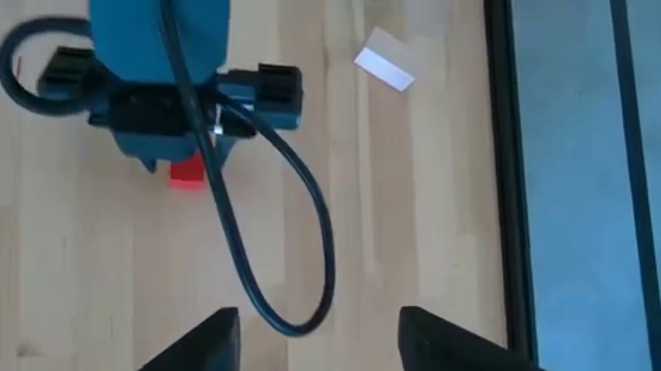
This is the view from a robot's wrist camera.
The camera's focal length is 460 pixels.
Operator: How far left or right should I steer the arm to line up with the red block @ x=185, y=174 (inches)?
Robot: left by 3.5 inches
